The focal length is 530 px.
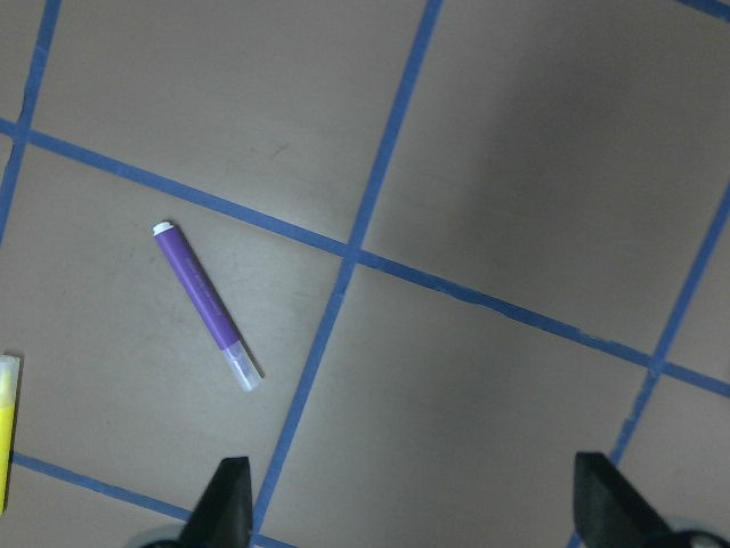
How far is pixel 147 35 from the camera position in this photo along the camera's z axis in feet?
1.164

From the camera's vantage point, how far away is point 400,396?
0.399 metres

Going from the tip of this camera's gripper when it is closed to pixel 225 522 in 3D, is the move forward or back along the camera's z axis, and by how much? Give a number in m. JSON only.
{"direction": "back", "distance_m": 0.041}

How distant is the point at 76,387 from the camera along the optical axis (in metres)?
0.396

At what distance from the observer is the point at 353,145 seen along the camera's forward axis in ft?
1.204

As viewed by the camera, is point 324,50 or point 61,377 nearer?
point 324,50

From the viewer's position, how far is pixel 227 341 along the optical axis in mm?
380

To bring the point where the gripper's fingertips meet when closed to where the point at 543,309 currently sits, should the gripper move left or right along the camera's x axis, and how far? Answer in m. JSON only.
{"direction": "right", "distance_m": 0.116}

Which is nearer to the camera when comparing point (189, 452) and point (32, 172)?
point (32, 172)

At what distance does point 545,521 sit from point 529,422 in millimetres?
84

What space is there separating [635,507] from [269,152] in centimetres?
31.4

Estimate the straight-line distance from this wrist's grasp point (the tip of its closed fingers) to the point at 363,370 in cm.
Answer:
23.6

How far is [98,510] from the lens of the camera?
41.3 cm

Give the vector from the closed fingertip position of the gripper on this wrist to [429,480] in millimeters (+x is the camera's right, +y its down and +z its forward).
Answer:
(35, 101, 250)

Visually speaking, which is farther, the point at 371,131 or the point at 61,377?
the point at 61,377

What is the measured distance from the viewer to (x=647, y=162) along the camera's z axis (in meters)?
0.369

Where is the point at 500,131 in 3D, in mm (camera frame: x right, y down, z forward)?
(91, -100, 365)

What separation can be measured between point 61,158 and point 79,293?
0.097 m

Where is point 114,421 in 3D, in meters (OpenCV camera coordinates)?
(-0.192, 0.110, 0.401)

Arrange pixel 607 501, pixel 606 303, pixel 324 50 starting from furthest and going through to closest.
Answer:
pixel 606 303 → pixel 324 50 → pixel 607 501

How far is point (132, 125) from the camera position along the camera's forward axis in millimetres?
364

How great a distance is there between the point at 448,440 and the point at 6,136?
38.6 cm

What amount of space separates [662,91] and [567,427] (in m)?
0.250

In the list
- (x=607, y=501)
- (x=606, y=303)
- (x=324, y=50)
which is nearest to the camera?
(x=607, y=501)

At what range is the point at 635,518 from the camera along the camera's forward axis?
112mm

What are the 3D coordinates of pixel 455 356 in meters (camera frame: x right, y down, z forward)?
(0.065, 0.060, 0.393)

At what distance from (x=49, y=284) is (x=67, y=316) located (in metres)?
0.026
